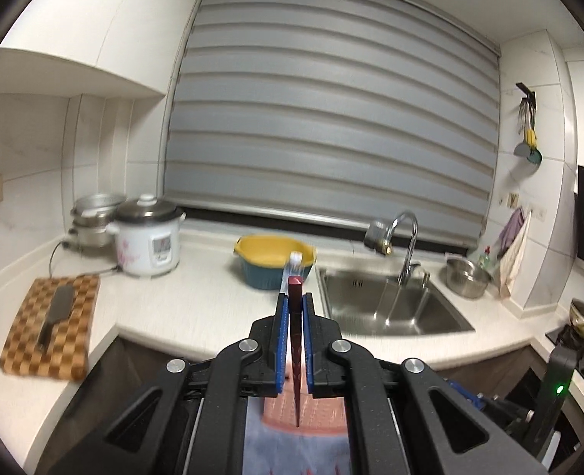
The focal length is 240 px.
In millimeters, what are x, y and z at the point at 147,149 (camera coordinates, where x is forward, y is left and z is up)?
(877, 659, 401)

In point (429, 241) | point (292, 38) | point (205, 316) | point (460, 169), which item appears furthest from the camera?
point (429, 241)

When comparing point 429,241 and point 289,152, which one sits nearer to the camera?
point 289,152

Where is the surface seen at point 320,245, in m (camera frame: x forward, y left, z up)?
(1.062, -0.129, -0.034)

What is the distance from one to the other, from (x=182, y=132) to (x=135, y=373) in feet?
3.161

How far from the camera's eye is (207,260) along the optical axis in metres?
0.896

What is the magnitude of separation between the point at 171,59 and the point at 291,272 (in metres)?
1.012

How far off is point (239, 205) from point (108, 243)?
577 mm

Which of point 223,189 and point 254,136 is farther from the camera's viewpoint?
point 223,189

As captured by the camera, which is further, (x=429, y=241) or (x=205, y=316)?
(x=429, y=241)

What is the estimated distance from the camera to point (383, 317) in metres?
1.003

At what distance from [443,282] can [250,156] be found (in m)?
1.090

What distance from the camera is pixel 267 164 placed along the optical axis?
3.123ft

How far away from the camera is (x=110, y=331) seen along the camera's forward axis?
17.05 inches

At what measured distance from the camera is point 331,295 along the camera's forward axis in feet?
3.223

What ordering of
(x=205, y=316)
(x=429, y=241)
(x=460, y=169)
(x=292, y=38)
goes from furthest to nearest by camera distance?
(x=429, y=241) > (x=460, y=169) > (x=292, y=38) > (x=205, y=316)

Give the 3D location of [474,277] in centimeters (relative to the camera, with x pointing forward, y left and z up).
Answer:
(92.3, -92.1, -20.3)

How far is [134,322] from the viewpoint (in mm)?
486

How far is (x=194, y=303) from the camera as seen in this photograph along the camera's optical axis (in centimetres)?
62.9

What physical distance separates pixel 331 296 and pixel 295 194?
460 millimetres

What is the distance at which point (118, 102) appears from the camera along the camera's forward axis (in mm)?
698

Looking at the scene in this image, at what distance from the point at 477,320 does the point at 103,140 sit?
1757mm

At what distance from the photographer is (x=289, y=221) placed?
3.520 ft
